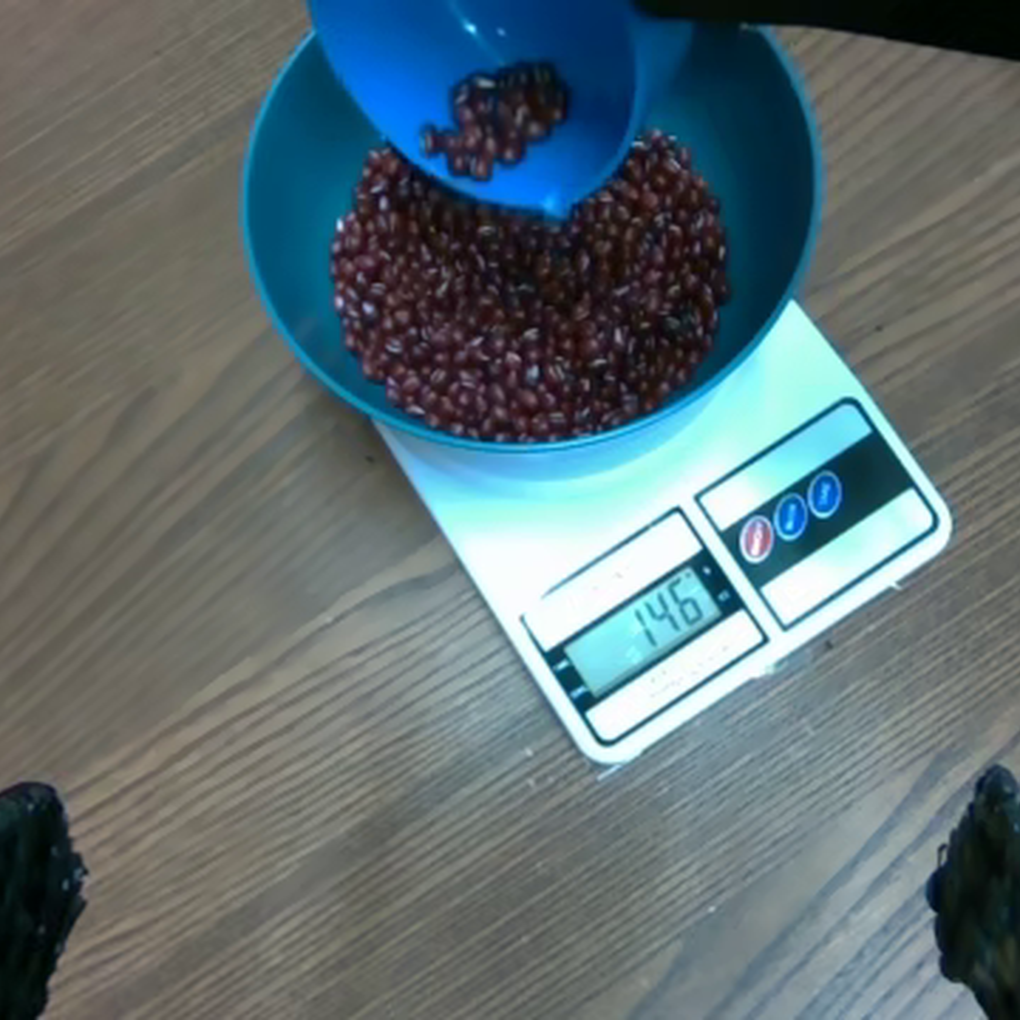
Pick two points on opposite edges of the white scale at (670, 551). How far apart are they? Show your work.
Physical size ≈ 15.1 cm
Opposite edges: (491, 605), (852, 377)
Apparent size = √((852 - 491)² + (605 - 377)²) = 427 px
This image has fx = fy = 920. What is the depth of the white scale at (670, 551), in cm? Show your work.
Depth = focal length · physical size / apparent size = 920 · 15.1 / 427 = 32.5 cm
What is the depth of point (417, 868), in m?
0.318
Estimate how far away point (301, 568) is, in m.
0.347
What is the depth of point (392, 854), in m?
0.320
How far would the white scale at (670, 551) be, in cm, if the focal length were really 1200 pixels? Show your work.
Depth = focal length · physical size / apparent size = 1200 · 15.1 / 427 = 42.4 cm
